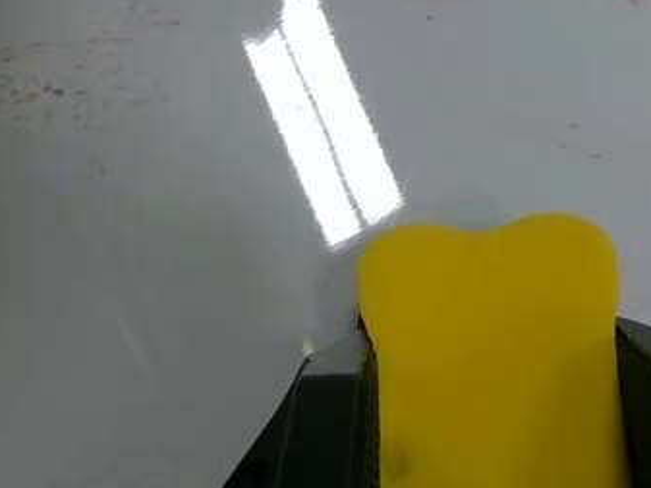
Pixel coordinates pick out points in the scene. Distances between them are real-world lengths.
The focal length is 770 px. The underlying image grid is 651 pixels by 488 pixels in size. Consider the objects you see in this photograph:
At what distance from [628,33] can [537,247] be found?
0.051m

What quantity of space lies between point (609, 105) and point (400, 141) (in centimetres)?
3.5

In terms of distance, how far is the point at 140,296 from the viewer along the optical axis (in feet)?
0.365

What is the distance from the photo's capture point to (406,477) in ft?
0.273

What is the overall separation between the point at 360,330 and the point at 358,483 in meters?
0.034

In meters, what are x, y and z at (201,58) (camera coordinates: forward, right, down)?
(0.121, -0.018, -0.028)

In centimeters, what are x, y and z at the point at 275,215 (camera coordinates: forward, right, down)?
(11.5, -0.7, -0.4)

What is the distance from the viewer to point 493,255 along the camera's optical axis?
9.6 cm

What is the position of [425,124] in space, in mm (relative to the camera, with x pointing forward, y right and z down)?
(119, 16, -19)

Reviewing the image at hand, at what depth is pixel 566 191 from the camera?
11.6cm

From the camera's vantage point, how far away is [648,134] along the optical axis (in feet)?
0.388

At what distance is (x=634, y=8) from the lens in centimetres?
12.4

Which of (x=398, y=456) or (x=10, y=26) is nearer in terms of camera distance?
(x=398, y=456)

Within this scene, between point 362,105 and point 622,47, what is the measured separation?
0.146 ft

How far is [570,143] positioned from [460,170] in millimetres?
19

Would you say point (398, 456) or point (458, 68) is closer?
point (398, 456)

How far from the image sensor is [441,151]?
0.388 feet

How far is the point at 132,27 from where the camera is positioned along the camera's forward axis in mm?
122

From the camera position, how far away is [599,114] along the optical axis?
0.119 m
